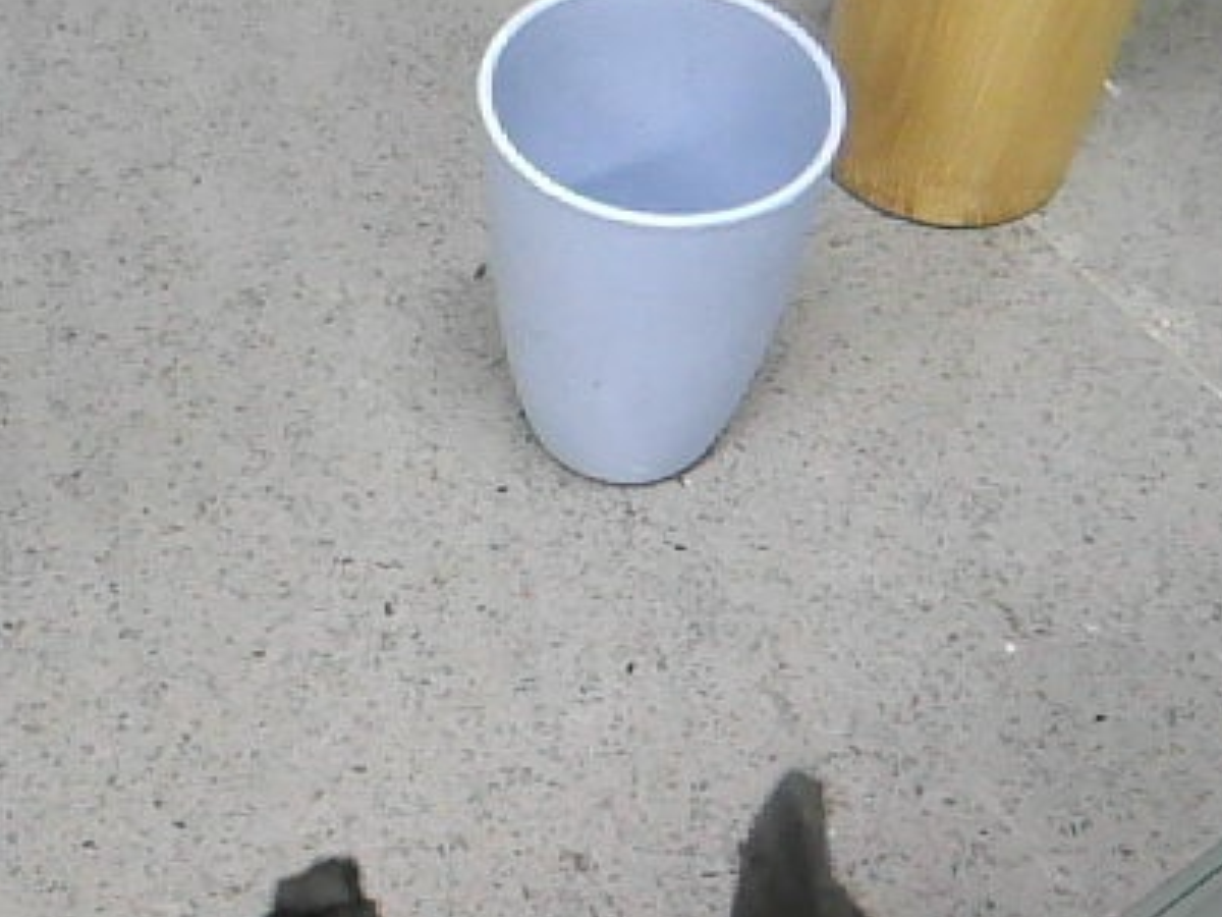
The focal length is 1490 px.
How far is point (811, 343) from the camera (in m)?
0.427
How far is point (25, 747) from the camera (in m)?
0.348
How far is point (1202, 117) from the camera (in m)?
0.488
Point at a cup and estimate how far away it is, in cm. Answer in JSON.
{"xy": [661, 114], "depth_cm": 36.3}
